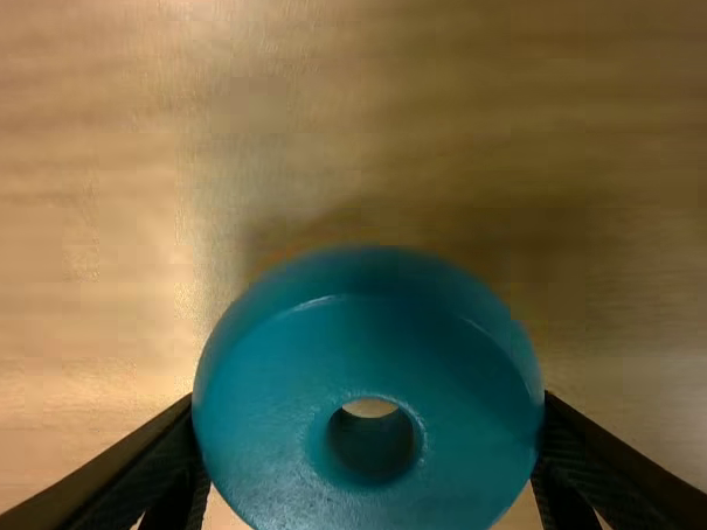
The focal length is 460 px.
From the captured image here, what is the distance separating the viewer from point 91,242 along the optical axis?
0.104 m

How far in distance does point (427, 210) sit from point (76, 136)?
0.252ft

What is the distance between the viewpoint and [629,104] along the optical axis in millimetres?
95

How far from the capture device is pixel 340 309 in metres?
0.068

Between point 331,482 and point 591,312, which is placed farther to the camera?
point 591,312

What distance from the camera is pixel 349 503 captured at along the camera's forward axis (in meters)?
0.079

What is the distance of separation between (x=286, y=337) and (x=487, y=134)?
0.061 m

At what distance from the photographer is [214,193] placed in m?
0.101

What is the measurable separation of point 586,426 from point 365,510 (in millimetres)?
39

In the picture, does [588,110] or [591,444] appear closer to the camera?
[591,444]

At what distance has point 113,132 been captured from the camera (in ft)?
0.317

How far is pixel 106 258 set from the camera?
0.345 ft

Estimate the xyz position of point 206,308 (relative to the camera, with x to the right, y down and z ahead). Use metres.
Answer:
(-0.035, 0.010, 0.109)

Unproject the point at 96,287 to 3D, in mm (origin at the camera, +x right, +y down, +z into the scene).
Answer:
(-60, 5, 107)

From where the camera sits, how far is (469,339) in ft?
0.227

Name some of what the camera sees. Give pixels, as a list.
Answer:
- light blue ring (367,347)

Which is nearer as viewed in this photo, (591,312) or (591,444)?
(591,444)

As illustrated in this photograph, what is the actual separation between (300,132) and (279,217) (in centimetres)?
1.9
